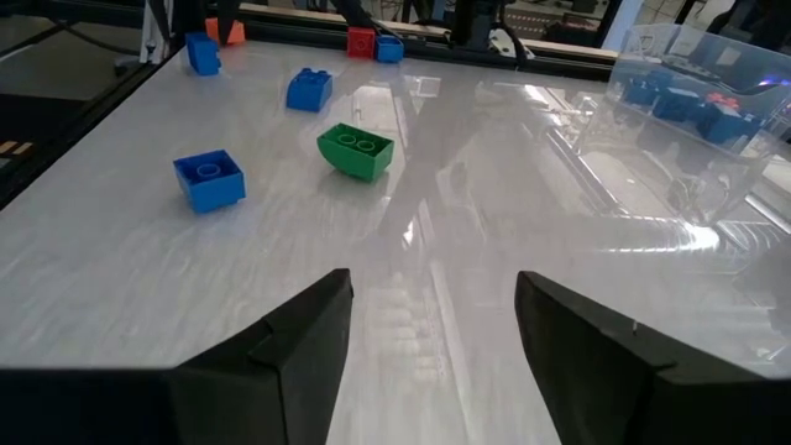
Check the length of the green block.
A. 2.5 cm
B. 5.3 cm
C. 1.2 cm
D. 11.4 cm
B
need width of the green block
A. 3.5 cm
B. 6.0 cm
A
What's the camera depth reading for the green block?
A. 57.1 cm
B. 28.8 cm
C. 14.6 cm
B
